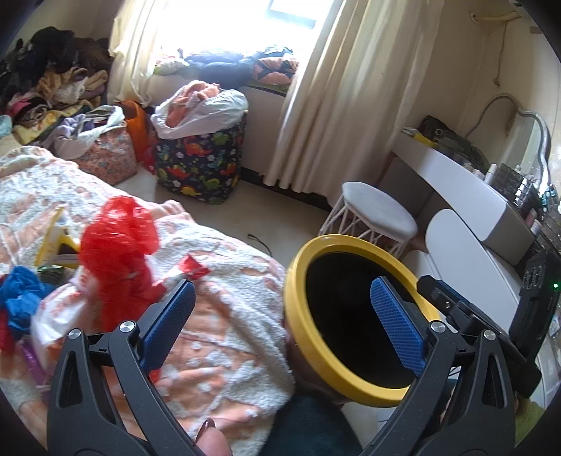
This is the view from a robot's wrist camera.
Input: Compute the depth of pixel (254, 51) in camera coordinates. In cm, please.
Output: approximately 113.5 cm
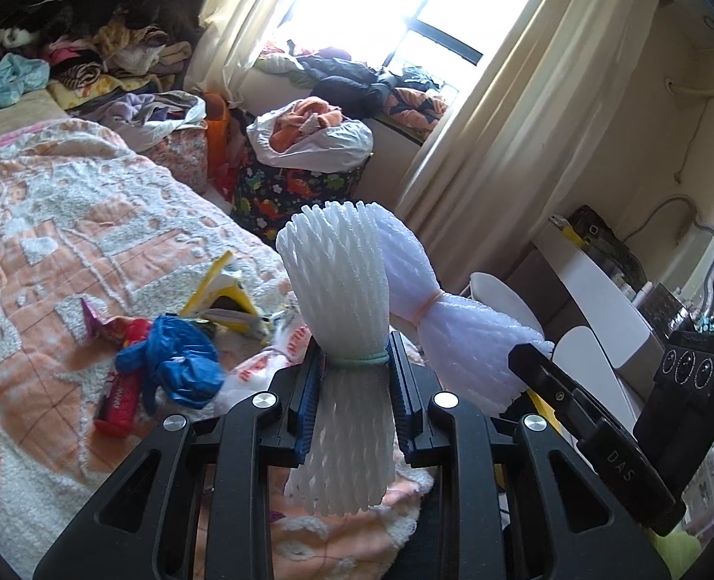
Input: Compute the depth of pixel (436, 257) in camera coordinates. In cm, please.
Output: approximately 145.6 cm
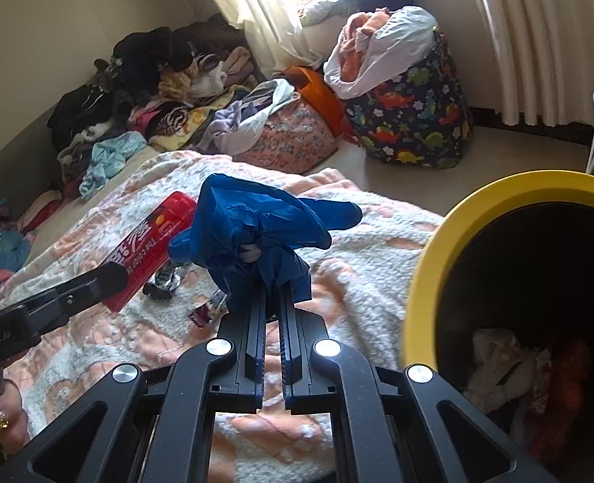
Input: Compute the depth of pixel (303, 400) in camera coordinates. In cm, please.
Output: approximately 6.9 cm
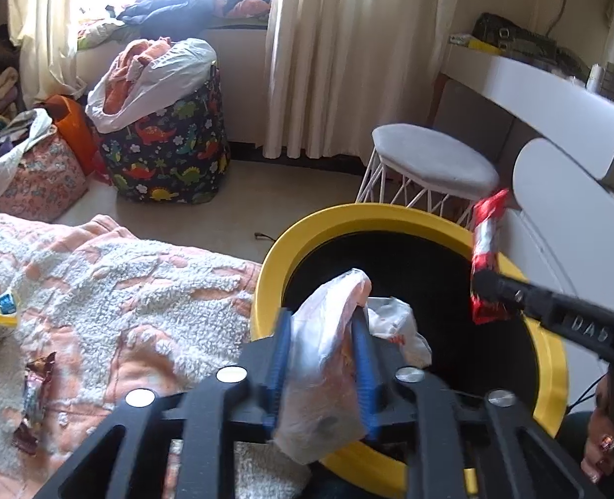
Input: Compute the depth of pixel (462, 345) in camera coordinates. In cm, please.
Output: approximately 30.8 cm
